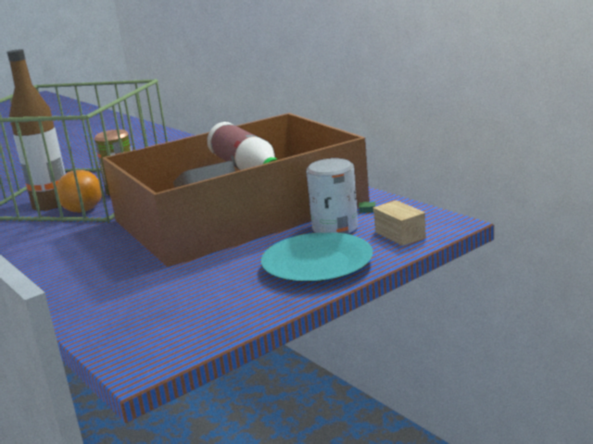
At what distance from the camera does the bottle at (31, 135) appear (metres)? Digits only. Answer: 1.40
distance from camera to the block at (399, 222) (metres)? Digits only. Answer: 1.13
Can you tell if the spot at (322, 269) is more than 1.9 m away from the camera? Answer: no
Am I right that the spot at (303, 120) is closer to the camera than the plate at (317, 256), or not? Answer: no
